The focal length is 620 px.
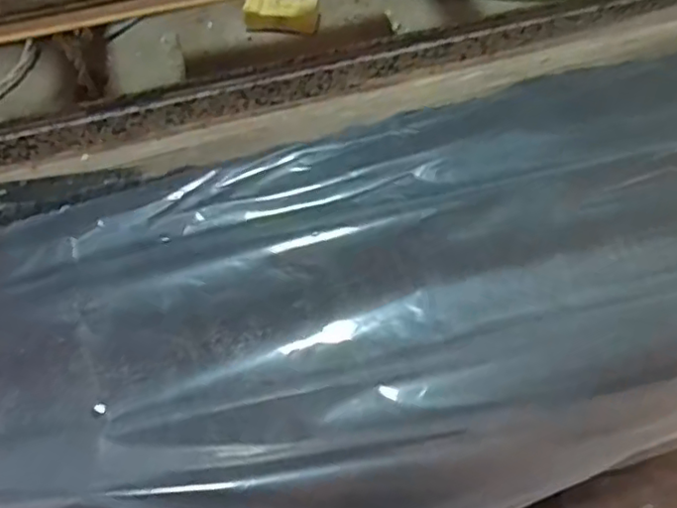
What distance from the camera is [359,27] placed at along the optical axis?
430 mm

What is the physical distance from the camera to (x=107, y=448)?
12.45 inches

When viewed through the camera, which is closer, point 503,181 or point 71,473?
point 71,473

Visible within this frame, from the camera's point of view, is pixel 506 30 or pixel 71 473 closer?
pixel 71 473

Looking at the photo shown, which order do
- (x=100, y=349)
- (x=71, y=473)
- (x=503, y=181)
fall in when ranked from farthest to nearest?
(x=503, y=181) → (x=100, y=349) → (x=71, y=473)

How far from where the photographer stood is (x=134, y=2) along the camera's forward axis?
0.348 metres

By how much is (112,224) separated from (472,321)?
221mm

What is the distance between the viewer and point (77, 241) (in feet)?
1.232

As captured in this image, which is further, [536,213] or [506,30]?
[506,30]

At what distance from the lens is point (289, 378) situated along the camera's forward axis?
13.06 inches

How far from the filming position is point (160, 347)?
0.346m

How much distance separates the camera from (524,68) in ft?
1.416

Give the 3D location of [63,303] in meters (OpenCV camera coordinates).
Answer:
(-0.153, 0.027, 0.355)

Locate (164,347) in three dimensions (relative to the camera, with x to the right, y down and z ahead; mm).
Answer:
(-95, 51, 347)

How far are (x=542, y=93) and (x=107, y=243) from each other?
0.975ft

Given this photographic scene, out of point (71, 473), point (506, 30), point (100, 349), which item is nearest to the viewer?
point (71, 473)

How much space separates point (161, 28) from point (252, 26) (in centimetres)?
8.0

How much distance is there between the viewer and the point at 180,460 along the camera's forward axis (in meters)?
0.311

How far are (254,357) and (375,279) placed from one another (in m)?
0.081

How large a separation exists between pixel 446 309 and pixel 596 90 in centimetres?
19.2

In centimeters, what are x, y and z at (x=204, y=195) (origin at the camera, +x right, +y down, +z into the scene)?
(-8.3, -3.6, 38.8)

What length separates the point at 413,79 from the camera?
43.1 cm

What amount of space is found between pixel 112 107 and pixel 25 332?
14.9cm
